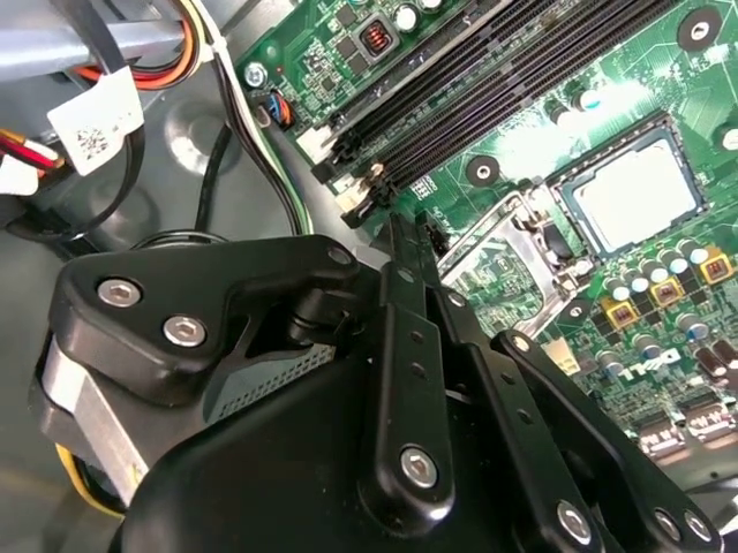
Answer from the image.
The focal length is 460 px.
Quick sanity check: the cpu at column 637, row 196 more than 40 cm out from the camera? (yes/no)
no

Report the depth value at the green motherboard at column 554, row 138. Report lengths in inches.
6.2

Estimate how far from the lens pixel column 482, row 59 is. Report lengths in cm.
14.3

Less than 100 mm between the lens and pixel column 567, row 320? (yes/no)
no

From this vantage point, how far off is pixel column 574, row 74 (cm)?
14.3

